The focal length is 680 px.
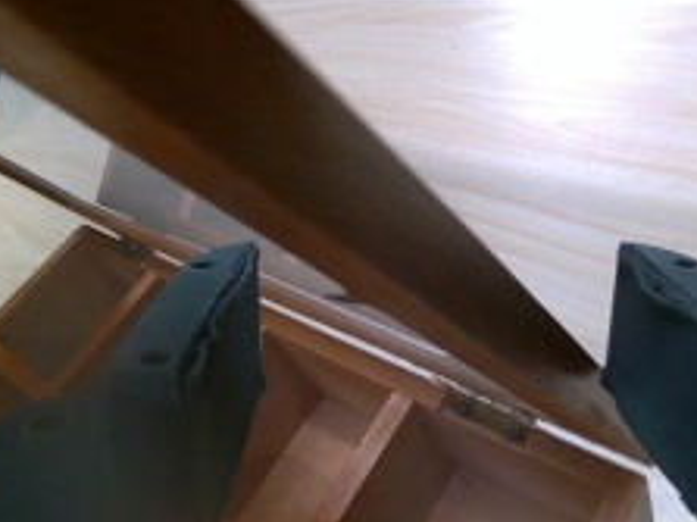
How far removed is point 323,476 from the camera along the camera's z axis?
0.813 feet

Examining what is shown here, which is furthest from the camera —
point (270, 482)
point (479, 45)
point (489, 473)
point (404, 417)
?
point (479, 45)

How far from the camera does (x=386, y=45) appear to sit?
1.342 ft

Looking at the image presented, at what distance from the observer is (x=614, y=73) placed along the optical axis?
319 mm

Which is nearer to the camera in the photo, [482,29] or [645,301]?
[645,301]

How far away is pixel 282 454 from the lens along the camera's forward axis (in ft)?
0.851

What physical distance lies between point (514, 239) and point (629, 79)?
10.4 cm

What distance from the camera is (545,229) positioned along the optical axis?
27.7 centimetres

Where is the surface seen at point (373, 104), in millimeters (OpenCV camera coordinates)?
(14, -87, 375)

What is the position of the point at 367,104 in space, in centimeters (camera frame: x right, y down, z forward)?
(1.1, -8.7, 37.8)

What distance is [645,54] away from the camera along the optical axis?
318mm

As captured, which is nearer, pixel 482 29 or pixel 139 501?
pixel 139 501

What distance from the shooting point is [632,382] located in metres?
0.091

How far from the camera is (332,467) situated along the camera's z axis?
9.78 inches

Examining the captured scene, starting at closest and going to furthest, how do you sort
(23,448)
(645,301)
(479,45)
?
(23,448), (645,301), (479,45)

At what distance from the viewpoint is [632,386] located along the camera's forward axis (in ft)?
0.298

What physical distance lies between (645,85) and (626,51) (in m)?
0.029

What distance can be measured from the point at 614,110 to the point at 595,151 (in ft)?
0.086

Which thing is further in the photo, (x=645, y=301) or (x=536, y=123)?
(x=536, y=123)

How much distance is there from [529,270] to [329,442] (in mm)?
102

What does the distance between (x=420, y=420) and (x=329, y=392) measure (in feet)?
0.205

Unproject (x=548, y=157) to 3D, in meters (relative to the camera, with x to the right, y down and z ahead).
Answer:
(0.090, -0.046, 0.301)

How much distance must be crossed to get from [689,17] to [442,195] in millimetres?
153
